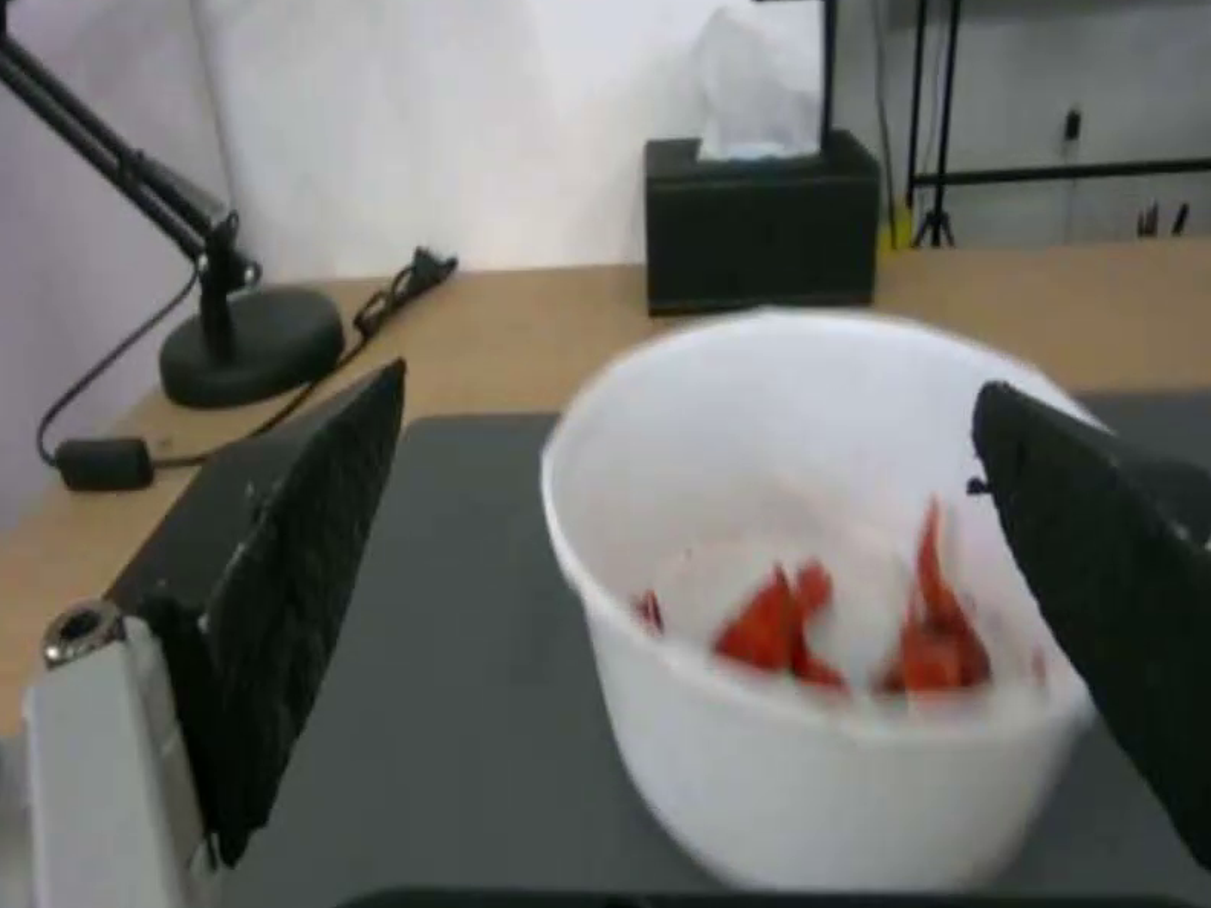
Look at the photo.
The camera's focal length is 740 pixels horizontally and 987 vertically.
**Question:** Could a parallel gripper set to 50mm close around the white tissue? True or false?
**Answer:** False.

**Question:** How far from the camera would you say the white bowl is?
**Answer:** 392mm.

